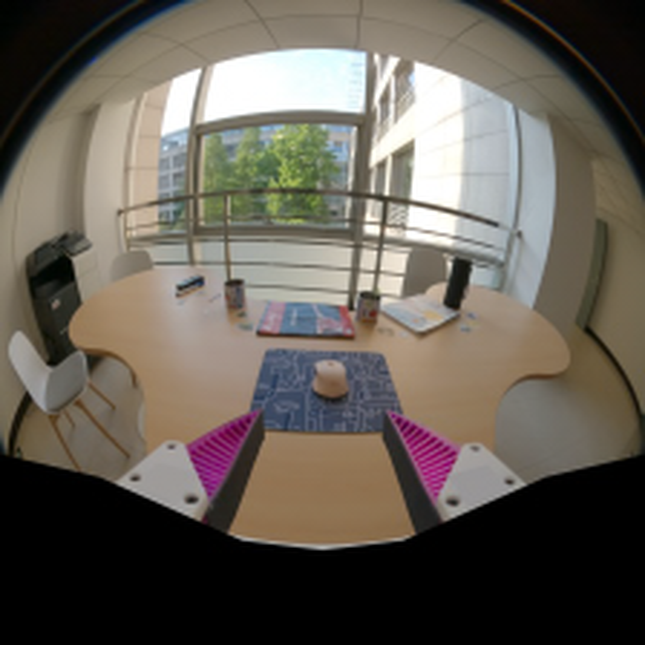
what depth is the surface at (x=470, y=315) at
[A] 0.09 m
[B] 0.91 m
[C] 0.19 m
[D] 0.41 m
[B]
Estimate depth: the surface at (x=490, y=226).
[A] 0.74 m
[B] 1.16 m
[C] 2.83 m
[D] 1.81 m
[D]
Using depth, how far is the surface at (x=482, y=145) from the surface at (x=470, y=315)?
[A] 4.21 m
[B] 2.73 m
[B]
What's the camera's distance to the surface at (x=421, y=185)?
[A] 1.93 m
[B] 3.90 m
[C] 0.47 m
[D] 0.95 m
[A]
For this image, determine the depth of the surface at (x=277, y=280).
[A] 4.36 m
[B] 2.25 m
[B]
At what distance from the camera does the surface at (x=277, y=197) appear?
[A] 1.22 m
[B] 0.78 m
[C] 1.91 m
[C]
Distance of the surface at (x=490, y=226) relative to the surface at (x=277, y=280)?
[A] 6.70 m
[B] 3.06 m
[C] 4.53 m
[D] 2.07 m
[D]
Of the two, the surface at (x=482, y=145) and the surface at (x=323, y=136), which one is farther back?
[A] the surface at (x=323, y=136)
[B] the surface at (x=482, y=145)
[B]
